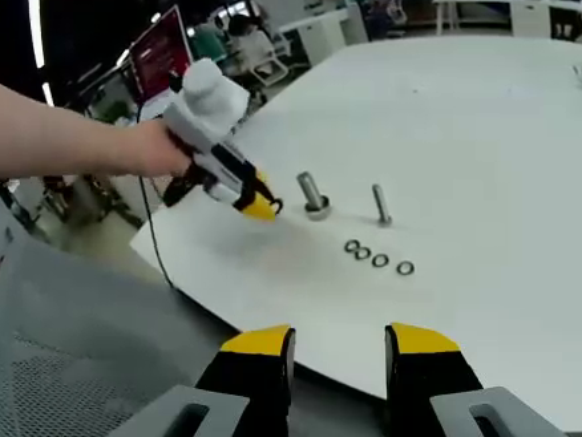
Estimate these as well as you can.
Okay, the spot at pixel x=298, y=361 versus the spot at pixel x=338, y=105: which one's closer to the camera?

spot at pixel x=298, y=361

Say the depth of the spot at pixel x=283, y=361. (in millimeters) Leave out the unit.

85

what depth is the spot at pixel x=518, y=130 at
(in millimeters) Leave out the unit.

329

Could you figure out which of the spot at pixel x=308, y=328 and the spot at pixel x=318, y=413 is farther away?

spot at pixel x=308, y=328

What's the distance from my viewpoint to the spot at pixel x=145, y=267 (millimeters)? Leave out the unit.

489

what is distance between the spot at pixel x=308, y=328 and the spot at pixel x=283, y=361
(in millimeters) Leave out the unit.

205

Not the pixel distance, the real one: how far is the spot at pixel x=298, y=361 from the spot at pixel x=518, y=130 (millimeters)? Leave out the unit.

464

